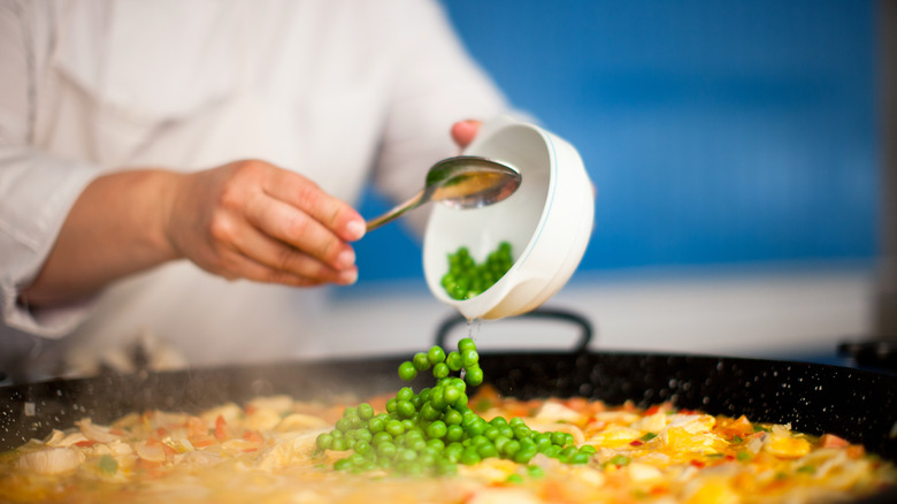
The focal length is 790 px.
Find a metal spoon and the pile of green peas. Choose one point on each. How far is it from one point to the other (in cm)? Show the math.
Metal spoon: pixel (460, 185), depth ≈ 46.3 cm
Pile of green peas: pixel (441, 426), depth ≈ 42.3 cm
Gap across the image ≈ 13.3 cm
Depth gap = 46.3 - 42.3 = 4.0 cm
Straight-line distance = sqrt(gap across the image^2 + depth gap^2) = sqrt(13.3^2 + 4.0^2) = 13.9 cm
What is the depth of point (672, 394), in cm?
54.0
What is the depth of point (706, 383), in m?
0.524
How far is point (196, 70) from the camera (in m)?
0.679
